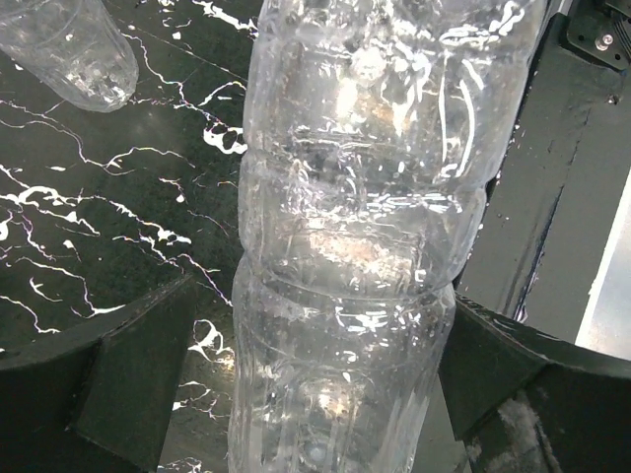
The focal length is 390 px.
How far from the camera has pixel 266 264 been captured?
10.1 cm

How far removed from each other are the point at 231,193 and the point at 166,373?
210 mm

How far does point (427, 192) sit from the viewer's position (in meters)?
0.093

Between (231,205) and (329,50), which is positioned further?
(231,205)

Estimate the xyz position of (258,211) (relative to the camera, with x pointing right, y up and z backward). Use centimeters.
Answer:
(-1.4, 0.7, -9.6)

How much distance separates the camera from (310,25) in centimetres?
7.8

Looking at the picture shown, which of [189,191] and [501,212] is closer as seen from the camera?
[189,191]

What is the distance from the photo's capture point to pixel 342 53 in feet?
0.261

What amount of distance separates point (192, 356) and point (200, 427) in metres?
0.055

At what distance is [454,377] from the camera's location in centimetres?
11.7

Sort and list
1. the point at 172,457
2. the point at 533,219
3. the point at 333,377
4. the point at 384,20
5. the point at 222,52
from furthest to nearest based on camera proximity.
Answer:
1. the point at 533,219
2. the point at 222,52
3. the point at 172,457
4. the point at 333,377
5. the point at 384,20

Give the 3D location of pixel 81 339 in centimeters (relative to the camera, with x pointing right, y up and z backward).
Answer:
(-5.2, -2.2, -8.4)

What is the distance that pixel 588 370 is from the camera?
0.064 m

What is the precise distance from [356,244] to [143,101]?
0.283m

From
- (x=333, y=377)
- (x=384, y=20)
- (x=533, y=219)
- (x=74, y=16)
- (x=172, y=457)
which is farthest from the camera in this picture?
(x=533, y=219)

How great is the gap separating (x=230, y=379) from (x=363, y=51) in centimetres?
27.7

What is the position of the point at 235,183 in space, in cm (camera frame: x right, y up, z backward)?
(-6.7, 4.6, -31.3)

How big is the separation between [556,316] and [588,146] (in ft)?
0.529

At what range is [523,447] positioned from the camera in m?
0.082

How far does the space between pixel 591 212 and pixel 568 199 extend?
25mm

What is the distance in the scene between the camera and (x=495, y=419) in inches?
3.67

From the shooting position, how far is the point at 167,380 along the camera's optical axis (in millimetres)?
119

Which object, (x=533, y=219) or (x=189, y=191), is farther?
(x=533, y=219)
